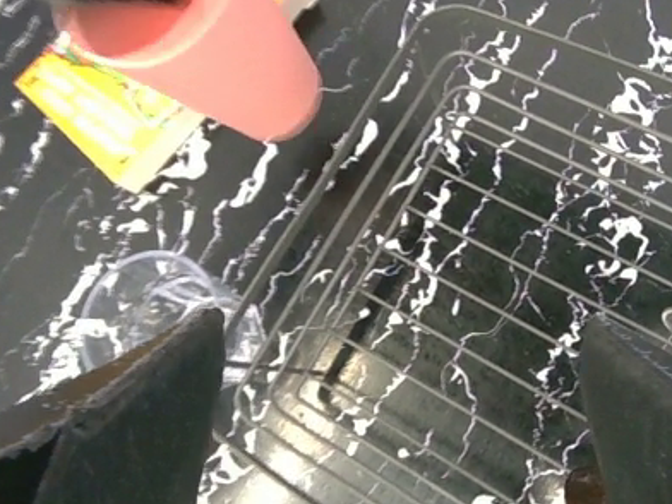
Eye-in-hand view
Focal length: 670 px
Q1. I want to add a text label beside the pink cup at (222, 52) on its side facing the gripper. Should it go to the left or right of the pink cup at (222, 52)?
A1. Right

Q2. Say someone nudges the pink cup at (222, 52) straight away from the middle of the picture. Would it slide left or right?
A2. Left

